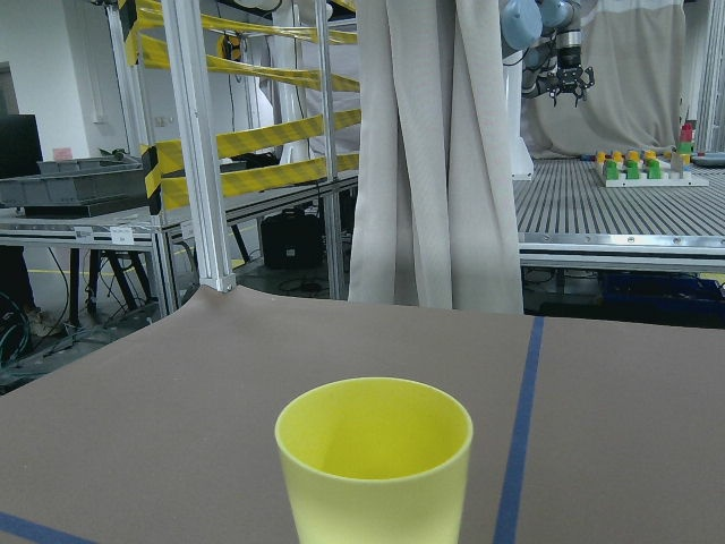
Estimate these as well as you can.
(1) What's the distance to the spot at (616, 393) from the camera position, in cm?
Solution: 38.9 centimetres
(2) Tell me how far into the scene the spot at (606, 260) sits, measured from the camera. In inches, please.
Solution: 41.3 inches
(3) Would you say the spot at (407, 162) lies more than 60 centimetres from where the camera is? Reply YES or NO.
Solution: YES
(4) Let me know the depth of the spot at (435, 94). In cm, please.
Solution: 100.9 centimetres
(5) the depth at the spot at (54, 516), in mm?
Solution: 292 millimetres
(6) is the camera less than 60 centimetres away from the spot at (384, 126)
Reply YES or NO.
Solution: NO
